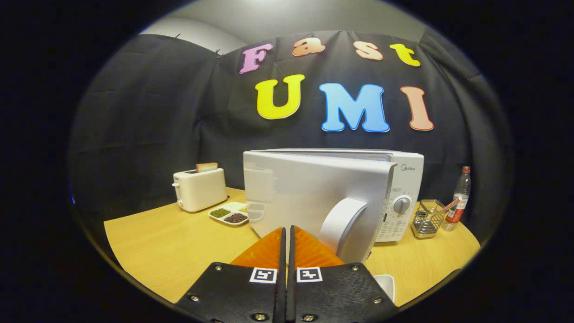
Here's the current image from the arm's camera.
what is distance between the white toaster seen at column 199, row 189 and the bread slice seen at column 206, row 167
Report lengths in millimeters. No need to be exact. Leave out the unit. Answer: 110
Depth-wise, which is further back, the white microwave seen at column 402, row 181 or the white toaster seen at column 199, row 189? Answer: white toaster
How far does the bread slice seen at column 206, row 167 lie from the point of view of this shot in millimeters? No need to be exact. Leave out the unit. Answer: 558
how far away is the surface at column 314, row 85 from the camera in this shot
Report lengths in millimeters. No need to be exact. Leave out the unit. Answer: 739
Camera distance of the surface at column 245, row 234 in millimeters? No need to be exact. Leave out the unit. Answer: 363
